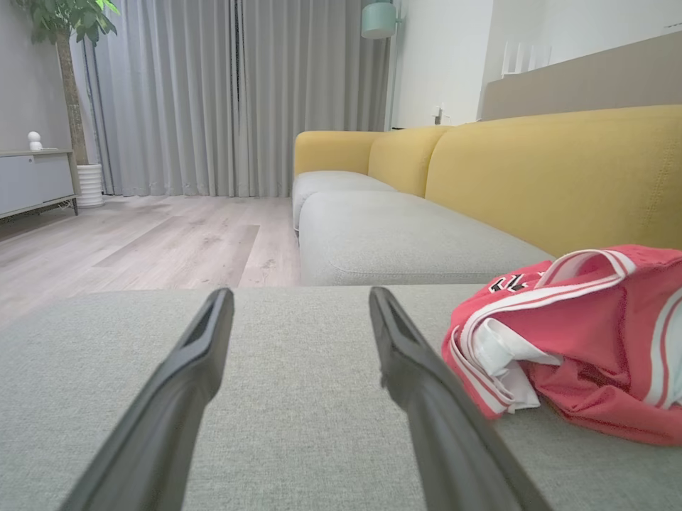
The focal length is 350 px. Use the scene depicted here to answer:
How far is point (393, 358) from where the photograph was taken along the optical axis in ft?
0.277

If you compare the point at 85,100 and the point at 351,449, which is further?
the point at 85,100

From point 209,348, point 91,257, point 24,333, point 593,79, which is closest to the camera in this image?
point 209,348

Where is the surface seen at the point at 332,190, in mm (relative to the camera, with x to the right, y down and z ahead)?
(-42, -314, 1695)

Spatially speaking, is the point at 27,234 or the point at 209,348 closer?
the point at 209,348

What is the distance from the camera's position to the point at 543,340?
24.7 centimetres

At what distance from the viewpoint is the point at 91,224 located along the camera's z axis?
7.300 ft

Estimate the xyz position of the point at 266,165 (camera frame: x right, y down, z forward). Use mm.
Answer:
(-785, -942, 3599)

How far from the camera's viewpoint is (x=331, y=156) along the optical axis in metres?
2.791

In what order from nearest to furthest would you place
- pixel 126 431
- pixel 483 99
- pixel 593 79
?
pixel 126 431 → pixel 593 79 → pixel 483 99

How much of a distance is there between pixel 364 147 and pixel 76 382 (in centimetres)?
272.4

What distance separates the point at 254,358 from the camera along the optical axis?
307mm

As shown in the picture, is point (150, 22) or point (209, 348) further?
point (150, 22)

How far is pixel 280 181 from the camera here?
12.025 feet

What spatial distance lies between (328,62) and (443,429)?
384.3 centimetres

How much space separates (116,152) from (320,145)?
2.225 metres

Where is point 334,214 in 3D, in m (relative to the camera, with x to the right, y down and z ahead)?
(-0.023, -0.127, 1.093)

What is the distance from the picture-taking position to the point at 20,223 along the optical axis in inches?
84.39

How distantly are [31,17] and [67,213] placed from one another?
1505 millimetres

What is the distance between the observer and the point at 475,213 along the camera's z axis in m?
1.270

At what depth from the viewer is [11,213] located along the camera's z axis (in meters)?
1.795

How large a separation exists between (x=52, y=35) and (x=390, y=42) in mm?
2888

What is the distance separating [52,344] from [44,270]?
151.4cm
